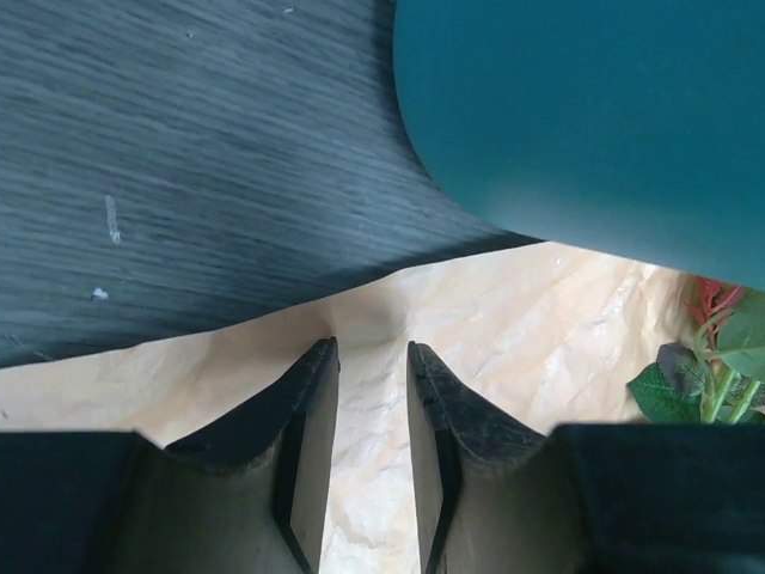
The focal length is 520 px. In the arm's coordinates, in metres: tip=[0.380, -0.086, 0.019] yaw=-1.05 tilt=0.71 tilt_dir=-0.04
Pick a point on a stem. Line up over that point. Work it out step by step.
Stem: pixel (741, 405)
Going straight down, the gripper lands at: (359, 345)
Offset right in the image ≈ 0.152 m
Offset up in the image ≈ -0.041 m
Image right, in the arm's axes = (cos(yaw), sin(yaw)) = (cos(-1.05), sin(-1.05)) = (0.498, -0.867)
Image up, in the arm's axes = (-sin(yaw), cos(yaw)) = (0.867, 0.498)
Move = offset right × image right + offset up × image up = 0.152 × (0.498, -0.867) + (-0.041) × (0.867, 0.498) = (0.040, -0.152) m
Goal = tip + move = (0.380, -0.086) + (0.040, -0.152) = (0.420, -0.238) m
Distance to move = √(0.040² + (-0.152)²) = 0.157 m
Lined up before moving (within 0.02 m)? 0.157 ≥ 0.02, so no
